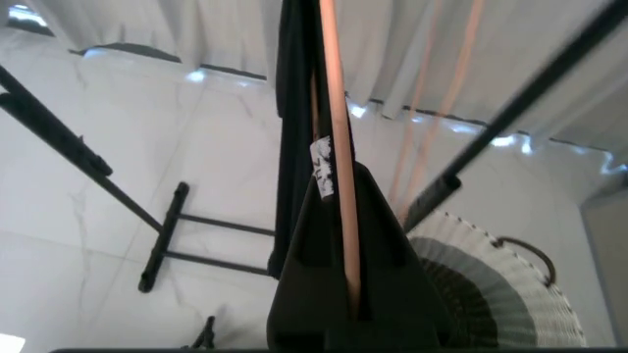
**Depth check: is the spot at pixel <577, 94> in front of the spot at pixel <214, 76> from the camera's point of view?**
Yes

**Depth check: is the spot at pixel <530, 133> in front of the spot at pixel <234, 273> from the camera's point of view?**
No

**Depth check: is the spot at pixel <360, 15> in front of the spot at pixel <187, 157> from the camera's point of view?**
Yes

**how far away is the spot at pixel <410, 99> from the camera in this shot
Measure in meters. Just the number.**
1.39

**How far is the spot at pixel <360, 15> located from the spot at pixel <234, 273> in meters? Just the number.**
1.01

